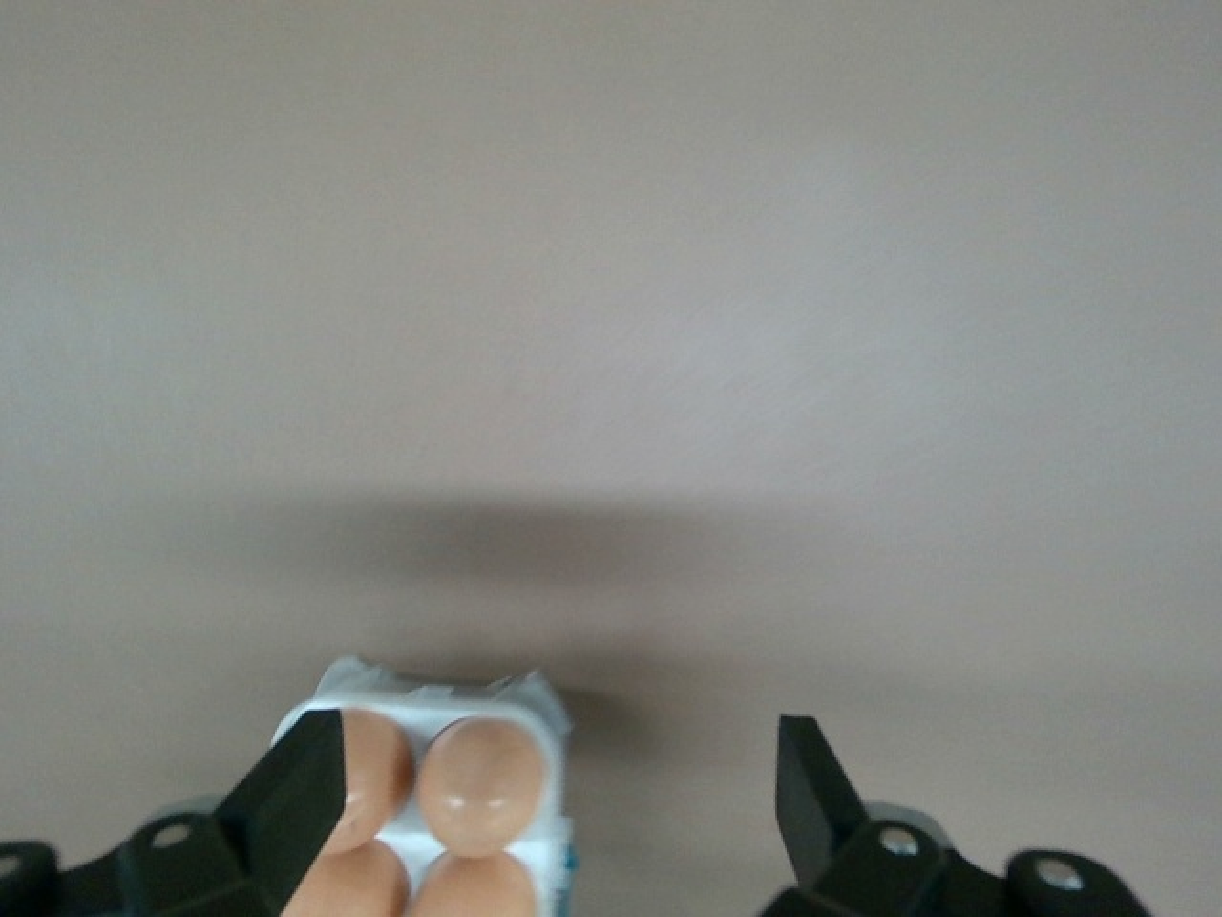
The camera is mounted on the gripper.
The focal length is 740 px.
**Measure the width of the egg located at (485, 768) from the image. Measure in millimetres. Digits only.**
37

